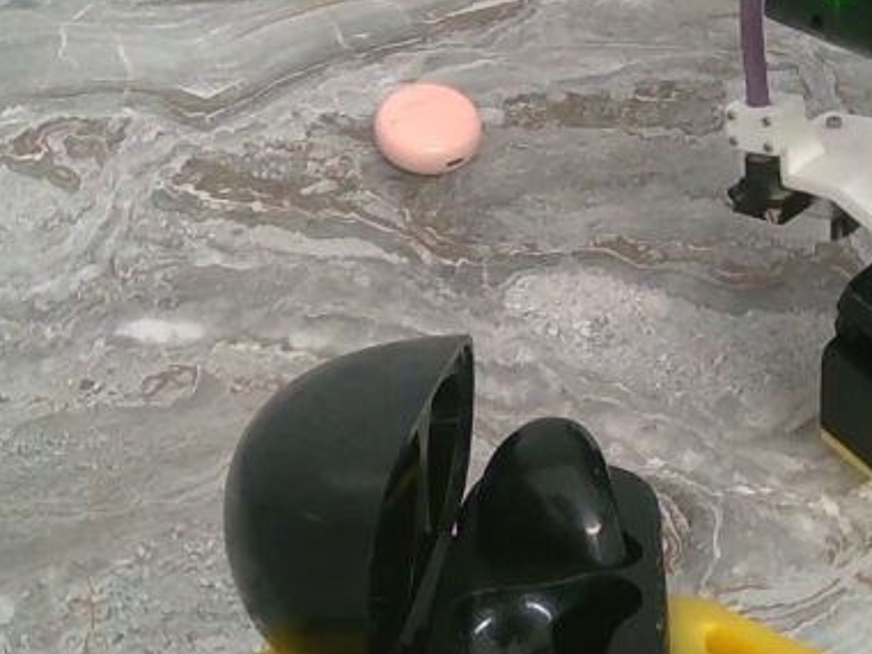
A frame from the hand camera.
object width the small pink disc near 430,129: 48 millimetres
